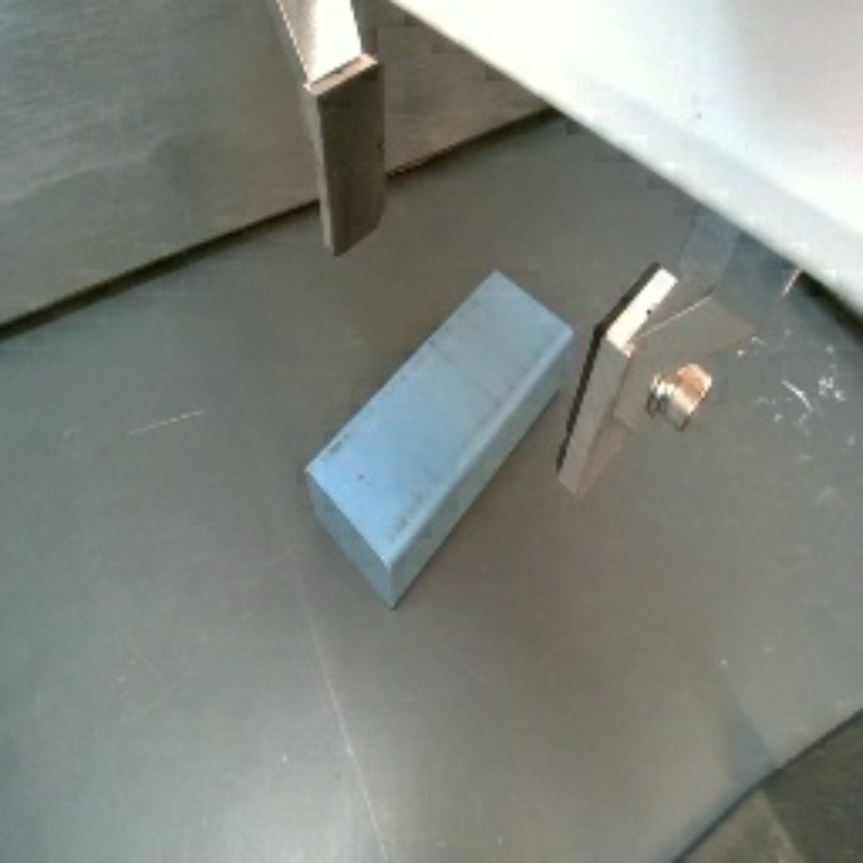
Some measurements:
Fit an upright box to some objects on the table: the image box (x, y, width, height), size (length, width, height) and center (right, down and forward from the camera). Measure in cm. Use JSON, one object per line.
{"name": "blue rectangular block", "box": [307, 273, 266, 334], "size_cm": [10.1, 4.2, 2.6], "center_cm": [0.6, 0.1, 19.6]}

